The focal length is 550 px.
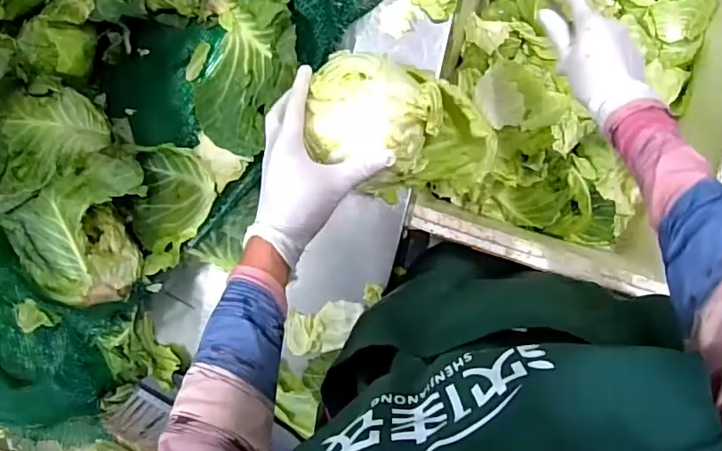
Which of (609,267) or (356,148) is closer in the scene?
(356,148)

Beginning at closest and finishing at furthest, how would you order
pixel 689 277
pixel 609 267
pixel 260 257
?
pixel 689 277 < pixel 260 257 < pixel 609 267

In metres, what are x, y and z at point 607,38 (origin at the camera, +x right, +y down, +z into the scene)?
(0.208, -0.154, 0.407)

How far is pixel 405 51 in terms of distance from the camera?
57.2 cm

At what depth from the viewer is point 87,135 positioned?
0.56 m

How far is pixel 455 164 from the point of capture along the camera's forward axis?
57.3 cm

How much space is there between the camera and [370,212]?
582mm

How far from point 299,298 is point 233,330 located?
8.88 inches

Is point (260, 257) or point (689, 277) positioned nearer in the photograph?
point (689, 277)

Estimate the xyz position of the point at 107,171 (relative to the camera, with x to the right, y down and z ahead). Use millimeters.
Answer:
(-266, -50, 527)

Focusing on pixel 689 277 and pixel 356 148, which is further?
pixel 356 148

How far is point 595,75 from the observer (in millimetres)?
406

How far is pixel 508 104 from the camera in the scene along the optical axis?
704 millimetres

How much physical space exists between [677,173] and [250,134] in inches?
16.71

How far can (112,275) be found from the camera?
22.14 inches

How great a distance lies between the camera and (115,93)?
0.65 meters

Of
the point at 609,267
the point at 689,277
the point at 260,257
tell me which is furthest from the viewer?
the point at 609,267

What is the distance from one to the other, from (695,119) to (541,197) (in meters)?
0.29

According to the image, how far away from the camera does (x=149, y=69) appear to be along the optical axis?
2.110 ft

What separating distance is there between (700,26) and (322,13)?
0.65 meters

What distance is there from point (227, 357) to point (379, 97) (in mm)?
244

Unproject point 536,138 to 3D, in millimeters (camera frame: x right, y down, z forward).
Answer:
(243, -117, 721)

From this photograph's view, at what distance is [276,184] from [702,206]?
330 mm
